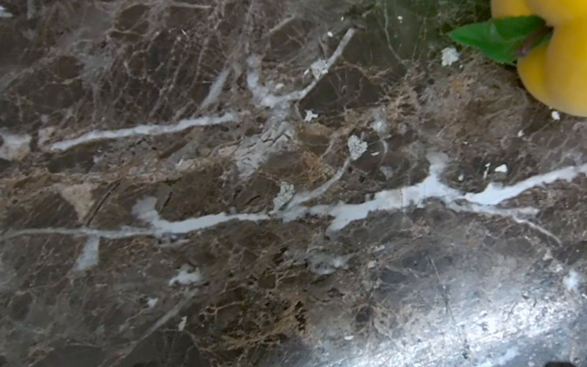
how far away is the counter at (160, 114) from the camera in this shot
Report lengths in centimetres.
18.7 cm
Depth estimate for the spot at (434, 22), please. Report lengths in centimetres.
18.2 cm
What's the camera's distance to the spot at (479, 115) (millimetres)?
179 mm
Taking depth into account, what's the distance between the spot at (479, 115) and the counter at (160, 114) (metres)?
0.150 m
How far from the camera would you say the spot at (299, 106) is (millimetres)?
184 mm
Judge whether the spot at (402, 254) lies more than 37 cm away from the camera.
no
